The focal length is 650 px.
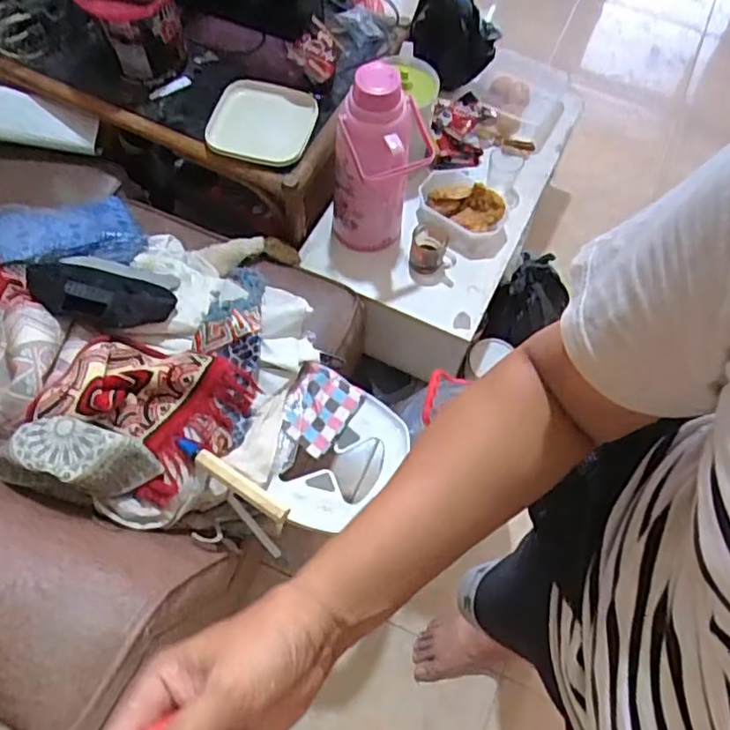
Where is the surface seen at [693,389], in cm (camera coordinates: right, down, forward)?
(15.9, 1.2, 31.5)

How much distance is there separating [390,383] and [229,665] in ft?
3.336

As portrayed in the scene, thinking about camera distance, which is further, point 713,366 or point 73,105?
point 73,105

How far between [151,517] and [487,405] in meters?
0.606

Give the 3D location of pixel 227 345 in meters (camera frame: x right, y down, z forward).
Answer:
(-0.197, -0.028, 0.925)

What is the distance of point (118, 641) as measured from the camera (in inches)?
25.21

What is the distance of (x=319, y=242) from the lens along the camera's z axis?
1.232 m

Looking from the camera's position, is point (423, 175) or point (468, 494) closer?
point (468, 494)

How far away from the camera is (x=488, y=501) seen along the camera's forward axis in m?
0.415

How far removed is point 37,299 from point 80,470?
0.912ft

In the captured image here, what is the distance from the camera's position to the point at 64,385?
86.7 cm

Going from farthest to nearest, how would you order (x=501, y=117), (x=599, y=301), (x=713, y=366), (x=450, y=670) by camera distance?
1. (x=501, y=117)
2. (x=450, y=670)
3. (x=599, y=301)
4. (x=713, y=366)

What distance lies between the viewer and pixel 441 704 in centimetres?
118.6

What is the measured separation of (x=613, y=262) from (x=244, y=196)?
107.5 centimetres

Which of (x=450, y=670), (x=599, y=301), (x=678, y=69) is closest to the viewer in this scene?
(x=599, y=301)

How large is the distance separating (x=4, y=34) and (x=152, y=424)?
35.19 inches

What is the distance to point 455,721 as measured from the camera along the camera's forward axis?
117.5cm

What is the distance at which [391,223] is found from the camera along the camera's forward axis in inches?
47.56

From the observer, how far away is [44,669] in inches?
23.95

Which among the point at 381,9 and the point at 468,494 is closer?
the point at 468,494

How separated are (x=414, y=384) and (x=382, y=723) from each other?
2.188 ft

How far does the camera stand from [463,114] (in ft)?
4.437

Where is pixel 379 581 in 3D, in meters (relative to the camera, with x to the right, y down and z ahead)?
(0.009, 0.131, 0.393)
